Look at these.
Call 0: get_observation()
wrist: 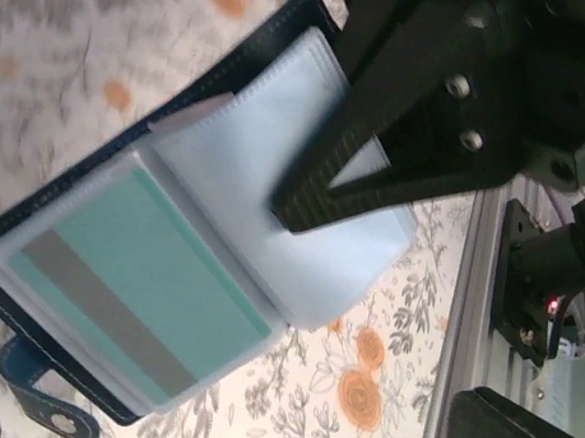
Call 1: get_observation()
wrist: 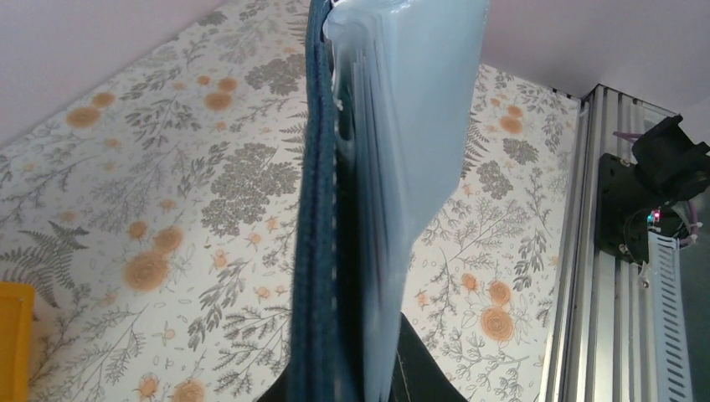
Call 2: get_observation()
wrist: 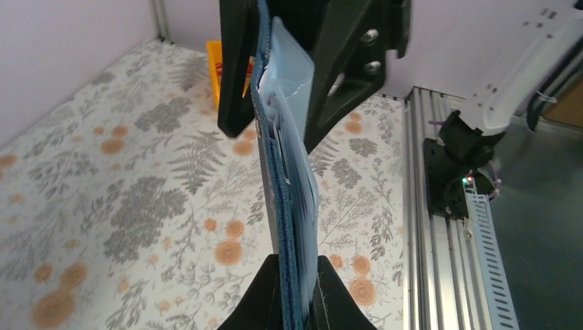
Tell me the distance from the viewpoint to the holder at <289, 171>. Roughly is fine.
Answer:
3 inches
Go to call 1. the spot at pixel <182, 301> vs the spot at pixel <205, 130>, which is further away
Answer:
The spot at pixel <205, 130>
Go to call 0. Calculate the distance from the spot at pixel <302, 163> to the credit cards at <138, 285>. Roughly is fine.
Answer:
3 inches
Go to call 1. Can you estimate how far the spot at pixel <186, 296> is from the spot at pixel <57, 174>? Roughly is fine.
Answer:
9 inches
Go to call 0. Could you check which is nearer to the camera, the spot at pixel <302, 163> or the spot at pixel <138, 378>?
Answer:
The spot at pixel <302, 163>
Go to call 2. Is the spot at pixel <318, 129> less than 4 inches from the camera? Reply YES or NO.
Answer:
NO
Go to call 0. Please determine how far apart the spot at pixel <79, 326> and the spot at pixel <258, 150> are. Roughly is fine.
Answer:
3 inches
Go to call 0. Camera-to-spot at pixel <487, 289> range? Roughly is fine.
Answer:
22 inches
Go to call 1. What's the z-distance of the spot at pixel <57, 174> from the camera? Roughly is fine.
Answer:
17 inches
